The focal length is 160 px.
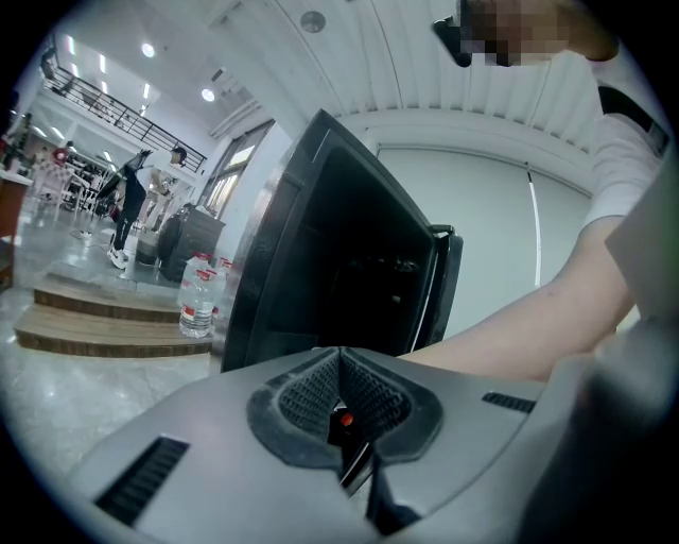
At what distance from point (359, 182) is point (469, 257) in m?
1.475

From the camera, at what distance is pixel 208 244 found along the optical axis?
5.845 feet

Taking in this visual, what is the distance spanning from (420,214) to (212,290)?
1567mm

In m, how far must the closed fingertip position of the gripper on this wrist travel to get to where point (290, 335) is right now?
0.438

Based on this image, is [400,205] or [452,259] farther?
[452,259]

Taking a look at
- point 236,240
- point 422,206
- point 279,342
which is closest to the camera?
point 279,342

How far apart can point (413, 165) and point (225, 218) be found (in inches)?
126.86

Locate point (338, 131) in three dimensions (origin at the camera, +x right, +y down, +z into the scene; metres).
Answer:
(-0.001, -0.179, 0.171)

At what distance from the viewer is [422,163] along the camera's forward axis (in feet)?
5.095

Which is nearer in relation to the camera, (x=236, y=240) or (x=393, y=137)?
(x=393, y=137)

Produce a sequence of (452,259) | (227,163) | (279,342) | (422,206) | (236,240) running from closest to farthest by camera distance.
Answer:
(452,259), (279,342), (422,206), (236,240), (227,163)

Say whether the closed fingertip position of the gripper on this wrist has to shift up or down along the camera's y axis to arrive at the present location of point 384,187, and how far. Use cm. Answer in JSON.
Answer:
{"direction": "up", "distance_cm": 18.6}

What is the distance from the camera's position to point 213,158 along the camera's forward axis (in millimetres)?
4343

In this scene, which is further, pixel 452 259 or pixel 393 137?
pixel 393 137

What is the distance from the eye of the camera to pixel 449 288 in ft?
1.105

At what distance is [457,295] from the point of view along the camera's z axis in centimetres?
117.6

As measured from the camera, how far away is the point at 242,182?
8.772ft

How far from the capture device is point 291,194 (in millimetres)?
150

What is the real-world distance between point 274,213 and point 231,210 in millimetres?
3285

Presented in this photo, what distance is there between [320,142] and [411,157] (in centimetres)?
209.5

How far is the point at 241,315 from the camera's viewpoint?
0.136 metres

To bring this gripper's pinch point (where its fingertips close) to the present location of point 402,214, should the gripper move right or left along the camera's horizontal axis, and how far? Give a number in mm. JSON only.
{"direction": "right", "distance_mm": 113}

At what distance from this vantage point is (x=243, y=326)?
0.137 m

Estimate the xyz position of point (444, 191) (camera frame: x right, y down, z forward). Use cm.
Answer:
(107.7, -79.9, 139.5)

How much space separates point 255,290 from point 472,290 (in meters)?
1.570

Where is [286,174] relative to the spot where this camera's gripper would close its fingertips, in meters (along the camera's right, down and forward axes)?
(-0.061, -0.148, 0.033)

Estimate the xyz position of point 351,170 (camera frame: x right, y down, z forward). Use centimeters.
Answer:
(1.8, -14.3, 21.2)
